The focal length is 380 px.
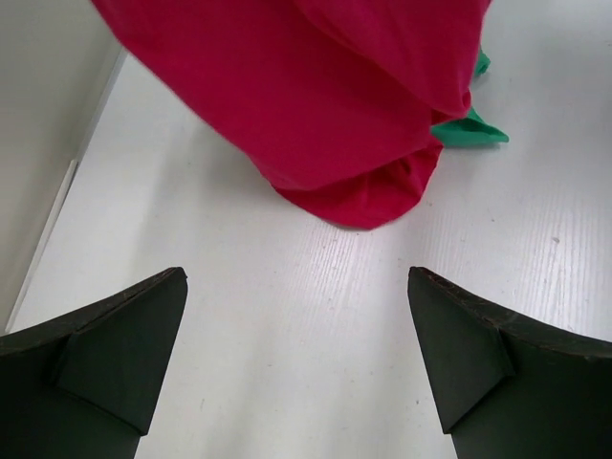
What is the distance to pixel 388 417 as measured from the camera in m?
0.35

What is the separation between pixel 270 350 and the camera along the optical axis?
0.39m

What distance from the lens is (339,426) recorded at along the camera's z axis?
35.5 cm

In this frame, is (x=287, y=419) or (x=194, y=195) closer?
(x=287, y=419)

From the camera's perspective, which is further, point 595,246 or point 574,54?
point 574,54

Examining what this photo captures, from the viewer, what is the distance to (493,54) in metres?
0.43

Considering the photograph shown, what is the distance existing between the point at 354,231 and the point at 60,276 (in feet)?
1.21

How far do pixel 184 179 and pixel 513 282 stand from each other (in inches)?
15.19

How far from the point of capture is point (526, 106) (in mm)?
404

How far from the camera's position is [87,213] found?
0.48 metres

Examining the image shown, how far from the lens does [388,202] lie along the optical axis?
15.45 inches

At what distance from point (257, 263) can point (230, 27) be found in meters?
0.24

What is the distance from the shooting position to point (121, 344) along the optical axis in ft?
0.33

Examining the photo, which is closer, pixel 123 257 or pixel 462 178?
pixel 462 178

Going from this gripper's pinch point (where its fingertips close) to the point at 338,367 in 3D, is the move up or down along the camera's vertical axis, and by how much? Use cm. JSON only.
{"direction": "down", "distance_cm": 11.5}

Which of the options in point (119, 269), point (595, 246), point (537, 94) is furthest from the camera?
point (119, 269)

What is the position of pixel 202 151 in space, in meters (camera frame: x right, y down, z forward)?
(-0.134, -0.105, 0.469)

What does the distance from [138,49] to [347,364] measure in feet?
1.05

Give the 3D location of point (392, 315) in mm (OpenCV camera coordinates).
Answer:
(83, 80, 372)

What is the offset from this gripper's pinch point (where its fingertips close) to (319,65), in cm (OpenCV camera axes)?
(1.4, -13.9, 12.1)

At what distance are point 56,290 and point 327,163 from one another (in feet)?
1.23

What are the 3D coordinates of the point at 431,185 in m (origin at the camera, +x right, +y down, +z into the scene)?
(0.132, -0.053, 0.401)

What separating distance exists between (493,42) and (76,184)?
555 mm

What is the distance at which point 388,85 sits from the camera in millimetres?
282

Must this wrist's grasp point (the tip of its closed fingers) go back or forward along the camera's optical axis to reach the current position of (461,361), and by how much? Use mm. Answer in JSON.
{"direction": "back", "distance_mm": 51}

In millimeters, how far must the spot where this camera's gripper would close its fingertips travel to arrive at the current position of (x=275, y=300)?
257

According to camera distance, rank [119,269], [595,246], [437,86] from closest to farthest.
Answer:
[437,86], [595,246], [119,269]
